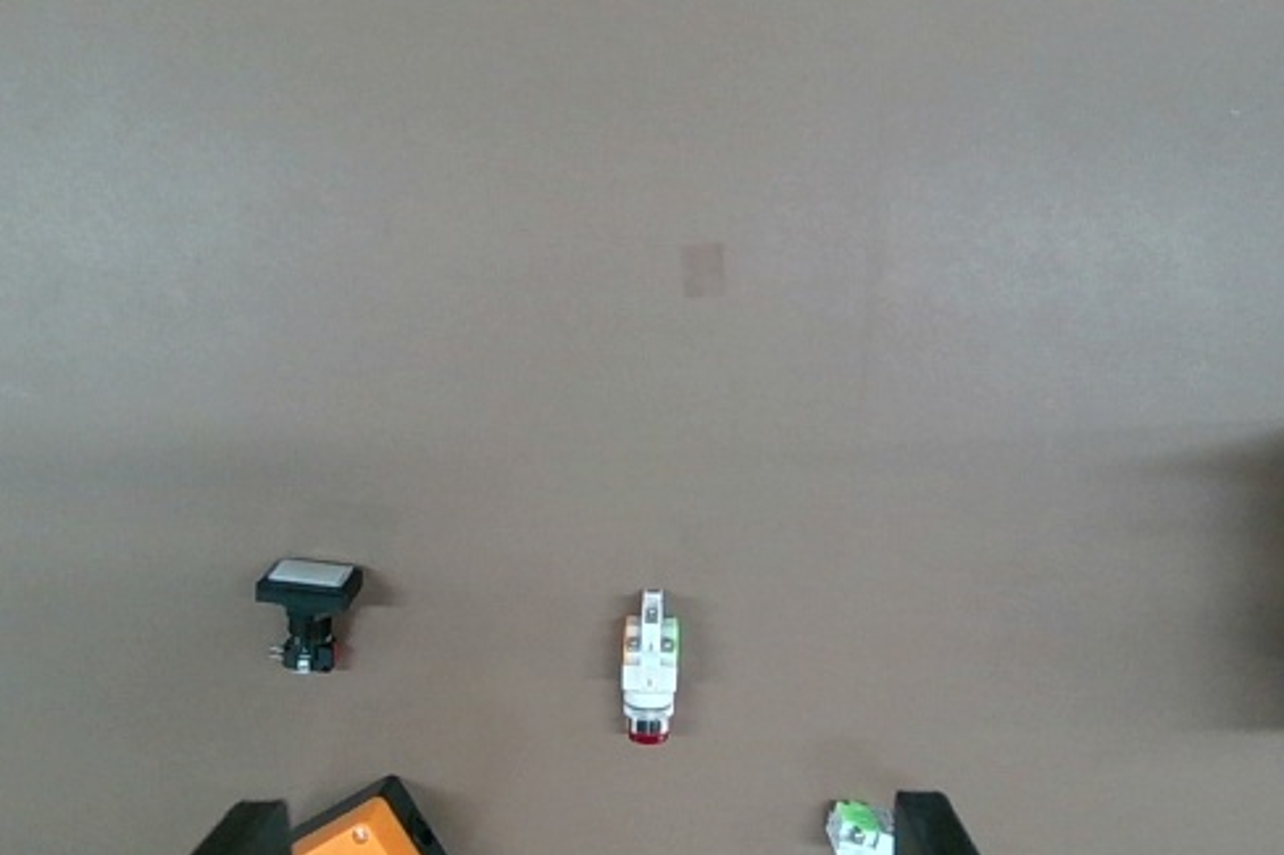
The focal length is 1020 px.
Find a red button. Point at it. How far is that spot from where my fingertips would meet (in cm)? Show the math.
Where the fingertips would meet: pixel (599, 820), depth ≈ 16.4 cm
Red button: pixel (648, 666), depth ≈ 55.9 cm
Ahead = object depth − fingertip depth = 55.9 − 16.4 = 39.5 cm
Right of the fingertips ≈ 0.2 cm
Down from the fingertips ≈ 6.5 cm
Straight-line distance = √(ahead² + right² + down²) = √(39.5² + 0.2² + 6.5²) = 40.0 cm
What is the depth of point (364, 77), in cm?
55.7
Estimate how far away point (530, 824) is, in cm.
60.6
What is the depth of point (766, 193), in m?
0.566
